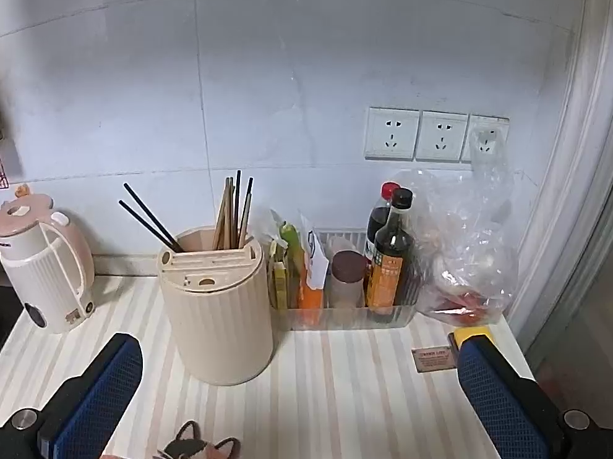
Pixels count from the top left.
**will need to grip the cream holder, how wide is it**
13.7 centimetres.

**Range to the striped mat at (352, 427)?**
49.2 centimetres.

**Could you estimate how far the chopsticks is from the camera?**
52.1 centimetres.

**Estimate the distance from the camera to the kettle.**
54.2 centimetres.

